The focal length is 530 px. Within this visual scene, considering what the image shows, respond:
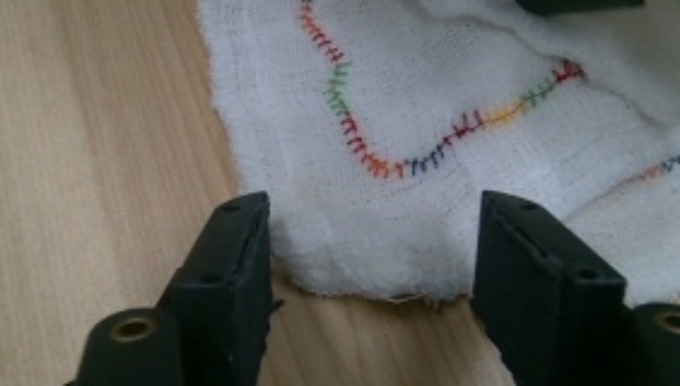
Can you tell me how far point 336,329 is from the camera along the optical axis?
0.107 metres

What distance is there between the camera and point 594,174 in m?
0.100

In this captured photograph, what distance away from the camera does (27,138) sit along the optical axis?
0.394 feet

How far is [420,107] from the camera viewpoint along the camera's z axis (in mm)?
105

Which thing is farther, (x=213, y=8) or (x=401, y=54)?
(x=213, y=8)

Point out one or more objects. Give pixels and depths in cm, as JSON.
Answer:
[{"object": "cloth", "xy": [495, 133], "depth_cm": 10.1}]

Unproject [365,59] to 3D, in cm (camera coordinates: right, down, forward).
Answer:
(0.6, -3.0, 11.8)

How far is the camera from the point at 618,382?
65 millimetres

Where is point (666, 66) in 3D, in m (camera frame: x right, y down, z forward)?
(0.063, -0.024, 0.102)

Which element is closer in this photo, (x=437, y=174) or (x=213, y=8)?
(x=437, y=174)

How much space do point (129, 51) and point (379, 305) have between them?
90mm

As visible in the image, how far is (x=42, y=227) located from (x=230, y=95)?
0.051 metres

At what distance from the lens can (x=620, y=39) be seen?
0.104 meters

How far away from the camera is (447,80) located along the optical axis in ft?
0.350

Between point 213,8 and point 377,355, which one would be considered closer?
point 377,355

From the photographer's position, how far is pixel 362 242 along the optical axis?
0.096 metres

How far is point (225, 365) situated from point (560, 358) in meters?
0.043
